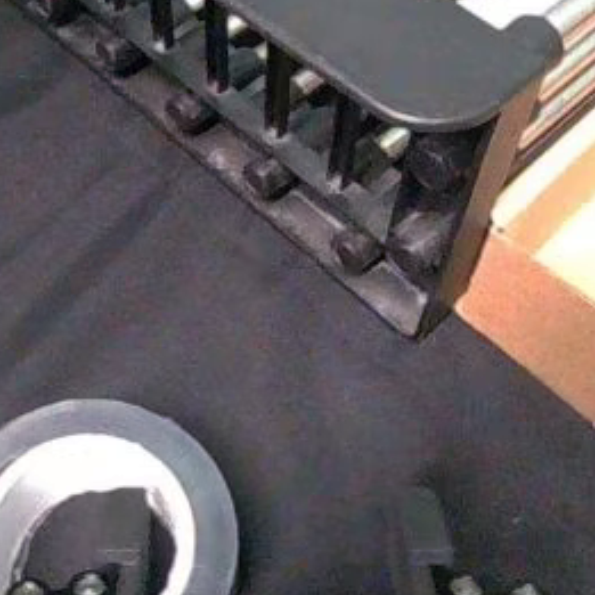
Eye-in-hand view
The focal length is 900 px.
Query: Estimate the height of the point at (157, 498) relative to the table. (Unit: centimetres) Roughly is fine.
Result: 2
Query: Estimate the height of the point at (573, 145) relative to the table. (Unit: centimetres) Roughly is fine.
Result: 4
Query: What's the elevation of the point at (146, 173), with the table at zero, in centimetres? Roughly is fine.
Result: 0
